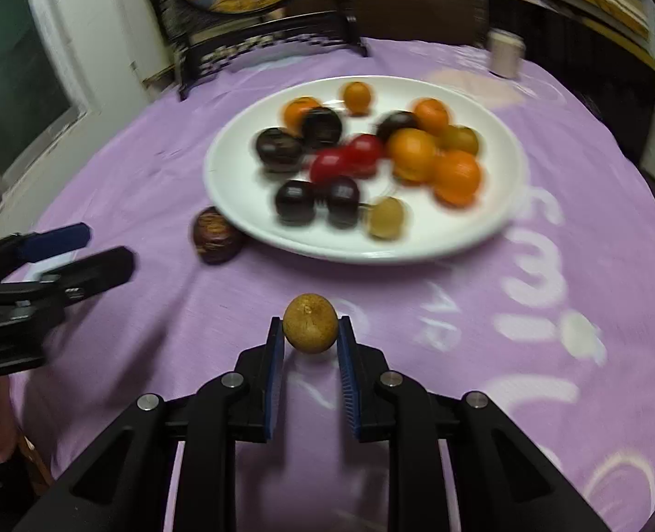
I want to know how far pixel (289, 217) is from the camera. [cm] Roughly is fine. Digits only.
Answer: 17
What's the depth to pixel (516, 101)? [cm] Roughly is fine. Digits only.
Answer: 28
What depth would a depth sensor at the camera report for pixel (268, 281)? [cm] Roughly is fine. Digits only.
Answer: 17
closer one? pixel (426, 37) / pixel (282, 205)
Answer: pixel (282, 205)
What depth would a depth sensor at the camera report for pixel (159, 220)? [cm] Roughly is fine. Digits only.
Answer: 22
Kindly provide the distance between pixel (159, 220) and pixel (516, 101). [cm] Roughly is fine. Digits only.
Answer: 46
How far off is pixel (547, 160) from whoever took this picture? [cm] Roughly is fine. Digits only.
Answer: 21
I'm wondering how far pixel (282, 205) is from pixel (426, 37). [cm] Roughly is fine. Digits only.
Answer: 118
